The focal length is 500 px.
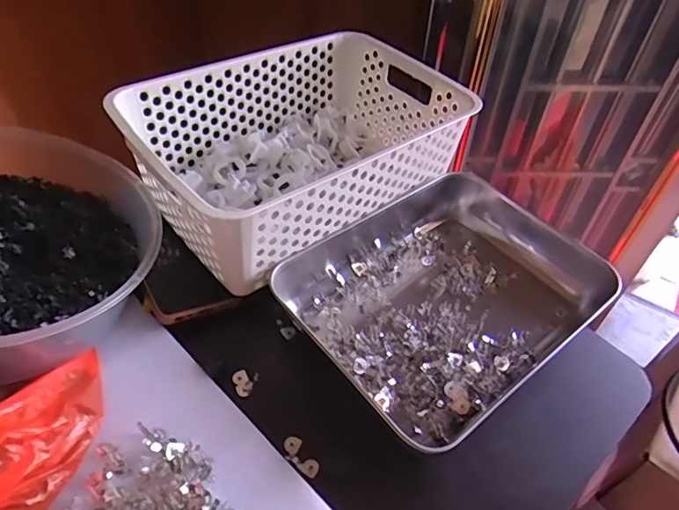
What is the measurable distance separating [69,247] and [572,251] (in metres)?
0.44

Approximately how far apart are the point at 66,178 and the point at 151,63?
3.170 feet

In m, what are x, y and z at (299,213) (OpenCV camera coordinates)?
(-0.032, -0.033, 0.400)

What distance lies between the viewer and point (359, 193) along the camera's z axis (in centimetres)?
43.9

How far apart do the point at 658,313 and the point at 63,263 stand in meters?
1.39

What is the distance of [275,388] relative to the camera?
1.308 feet

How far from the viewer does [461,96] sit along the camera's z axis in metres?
0.51

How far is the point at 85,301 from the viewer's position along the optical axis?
14.17 inches

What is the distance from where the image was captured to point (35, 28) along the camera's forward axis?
1.26 m

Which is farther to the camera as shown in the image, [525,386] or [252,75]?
[252,75]

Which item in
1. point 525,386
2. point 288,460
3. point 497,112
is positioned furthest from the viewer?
point 497,112

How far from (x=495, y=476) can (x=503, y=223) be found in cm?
24.7

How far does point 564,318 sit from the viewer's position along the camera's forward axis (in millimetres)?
453

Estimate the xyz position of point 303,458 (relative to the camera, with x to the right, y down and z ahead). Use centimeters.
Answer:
(-2.6, 14.7, 36.2)

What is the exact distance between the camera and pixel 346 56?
61.0 cm

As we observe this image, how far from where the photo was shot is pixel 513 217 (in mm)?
499

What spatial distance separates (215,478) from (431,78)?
1.405ft

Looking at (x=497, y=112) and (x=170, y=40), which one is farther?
(x=170, y=40)

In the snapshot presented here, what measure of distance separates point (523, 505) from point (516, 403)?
0.07 meters

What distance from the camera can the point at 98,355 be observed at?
396 millimetres

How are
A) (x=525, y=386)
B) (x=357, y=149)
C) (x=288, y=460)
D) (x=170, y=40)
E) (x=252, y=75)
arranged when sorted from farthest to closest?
(x=170, y=40) → (x=357, y=149) → (x=252, y=75) → (x=525, y=386) → (x=288, y=460)

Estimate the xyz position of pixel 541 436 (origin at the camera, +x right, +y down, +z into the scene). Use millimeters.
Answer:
(151, 136, 376)

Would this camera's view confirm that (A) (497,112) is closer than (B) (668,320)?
Yes
